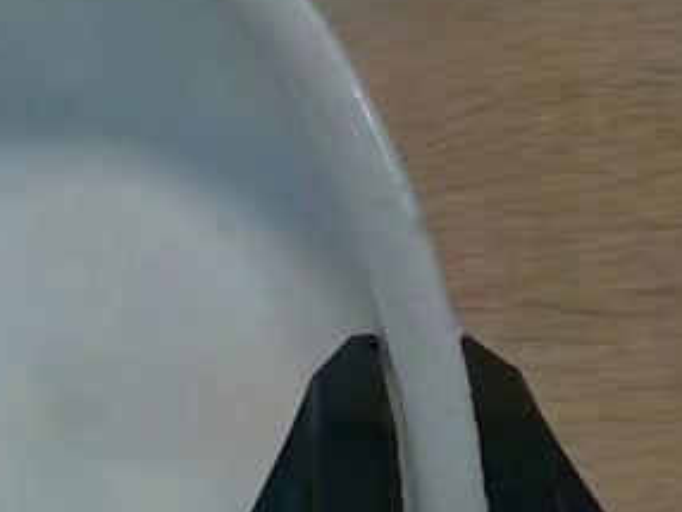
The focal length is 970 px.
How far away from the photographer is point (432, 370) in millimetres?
73

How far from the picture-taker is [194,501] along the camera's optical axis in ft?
0.377

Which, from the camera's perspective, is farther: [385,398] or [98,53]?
[98,53]

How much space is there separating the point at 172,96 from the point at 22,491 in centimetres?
5.4

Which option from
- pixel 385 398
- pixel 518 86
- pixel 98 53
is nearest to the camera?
pixel 385 398

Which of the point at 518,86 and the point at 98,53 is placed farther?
the point at 518,86

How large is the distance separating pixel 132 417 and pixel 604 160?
85mm

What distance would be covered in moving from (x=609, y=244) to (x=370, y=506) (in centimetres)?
8.9

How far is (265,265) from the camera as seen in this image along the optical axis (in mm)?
115

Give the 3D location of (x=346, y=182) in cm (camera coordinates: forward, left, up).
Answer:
(7.5, 0.0, 0.6)

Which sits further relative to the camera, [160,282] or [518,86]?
[518,86]

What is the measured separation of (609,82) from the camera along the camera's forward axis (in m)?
0.163

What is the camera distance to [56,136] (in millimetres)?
123

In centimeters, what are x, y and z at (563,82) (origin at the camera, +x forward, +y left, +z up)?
(16.4, -3.7, 2.9)

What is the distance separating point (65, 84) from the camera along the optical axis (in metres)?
0.117

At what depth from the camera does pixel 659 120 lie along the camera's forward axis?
158 mm

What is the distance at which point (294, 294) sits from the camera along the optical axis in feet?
0.372

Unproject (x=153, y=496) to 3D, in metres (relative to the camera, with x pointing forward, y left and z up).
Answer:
(0.117, 0.023, -0.029)

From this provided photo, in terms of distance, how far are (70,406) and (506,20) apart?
0.103 m

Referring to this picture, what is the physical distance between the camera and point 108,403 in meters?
0.120

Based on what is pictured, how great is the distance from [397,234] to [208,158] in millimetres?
47

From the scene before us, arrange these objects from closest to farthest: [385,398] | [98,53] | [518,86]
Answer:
[385,398]
[98,53]
[518,86]
